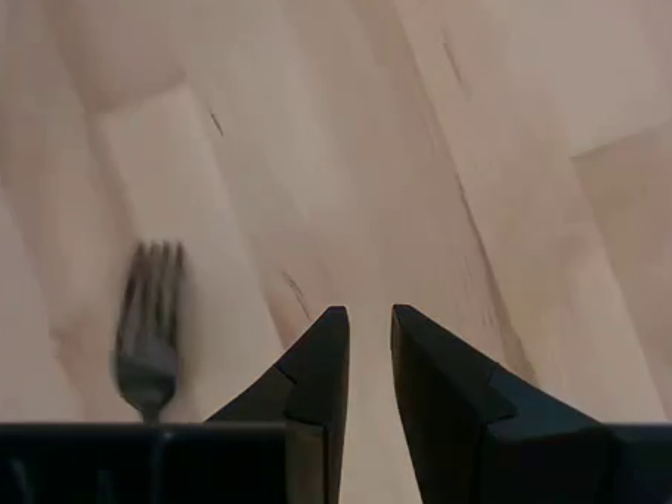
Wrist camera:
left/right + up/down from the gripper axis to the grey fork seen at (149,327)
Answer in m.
left: 0.083, down: 0.045
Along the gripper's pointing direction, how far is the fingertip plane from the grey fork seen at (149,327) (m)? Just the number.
0.073
